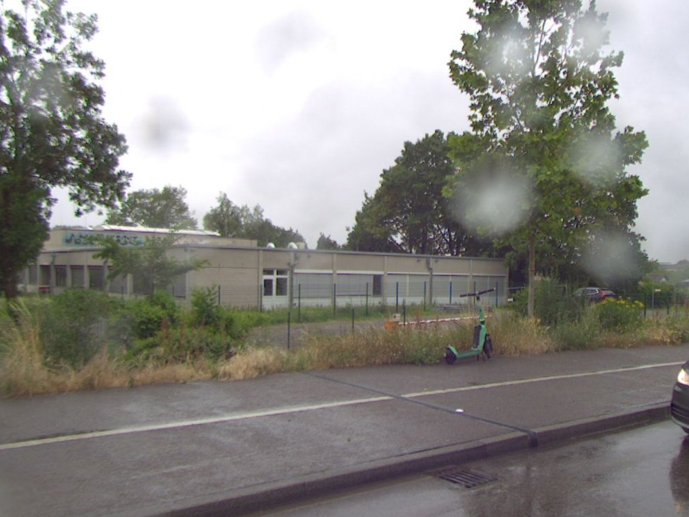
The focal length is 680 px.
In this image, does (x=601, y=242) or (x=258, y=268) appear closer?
(x=258, y=268)

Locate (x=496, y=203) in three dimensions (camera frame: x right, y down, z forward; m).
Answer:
(3.26, -1.11, 14.46)

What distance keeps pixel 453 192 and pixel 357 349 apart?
14.4 feet

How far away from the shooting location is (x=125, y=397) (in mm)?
7574

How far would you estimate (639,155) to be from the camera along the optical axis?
45.2 feet

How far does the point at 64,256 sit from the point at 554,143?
2202 inches

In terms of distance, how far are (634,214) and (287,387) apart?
5944 centimetres

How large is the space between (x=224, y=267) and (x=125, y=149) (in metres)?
12.2

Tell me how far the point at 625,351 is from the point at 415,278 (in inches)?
1574

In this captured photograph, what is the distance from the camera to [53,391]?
7637 mm

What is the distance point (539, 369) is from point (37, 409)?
23.6 feet

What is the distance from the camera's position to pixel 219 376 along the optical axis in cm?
882

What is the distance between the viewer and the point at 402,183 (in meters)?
68.7

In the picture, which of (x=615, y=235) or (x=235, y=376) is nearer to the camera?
(x=235, y=376)

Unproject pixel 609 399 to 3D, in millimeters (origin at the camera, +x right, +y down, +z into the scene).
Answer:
(3308, 1691, 8291)

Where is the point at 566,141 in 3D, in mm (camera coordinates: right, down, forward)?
(5085, -2552, 15466)

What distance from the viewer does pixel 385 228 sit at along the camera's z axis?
70.4 m

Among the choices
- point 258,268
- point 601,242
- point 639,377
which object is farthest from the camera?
point 601,242

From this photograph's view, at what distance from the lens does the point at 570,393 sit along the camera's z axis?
28.5 ft

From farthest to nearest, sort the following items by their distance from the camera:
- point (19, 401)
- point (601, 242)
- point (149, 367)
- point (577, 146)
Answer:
point (601, 242) → point (577, 146) → point (149, 367) → point (19, 401)

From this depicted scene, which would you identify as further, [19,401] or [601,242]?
[601,242]

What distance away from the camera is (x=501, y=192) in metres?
14.0

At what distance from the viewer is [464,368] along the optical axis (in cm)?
1034
